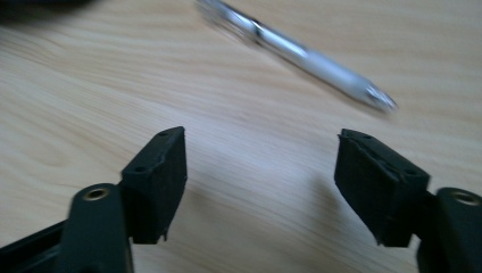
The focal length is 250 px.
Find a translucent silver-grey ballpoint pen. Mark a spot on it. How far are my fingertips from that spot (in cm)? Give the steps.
Where the fingertips would meet: at (260, 150), depth ≈ 11.2 cm
Translucent silver-grey ballpoint pen: at (222, 14), depth ≈ 16.7 cm
Ahead = object depth − fingertip depth = 16.7 − 11.2 = 5.5 cm
Right of the fingertips ≈ -2.1 cm
Down from the fingertips ≈ -9.0 cm
Distance = √(ahead² + right² + down²) = √(5.5² + (-2.1)² + (-9.0)²) = 10.8 cm
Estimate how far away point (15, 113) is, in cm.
13.6
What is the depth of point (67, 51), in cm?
15.9
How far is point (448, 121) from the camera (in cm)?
12.6
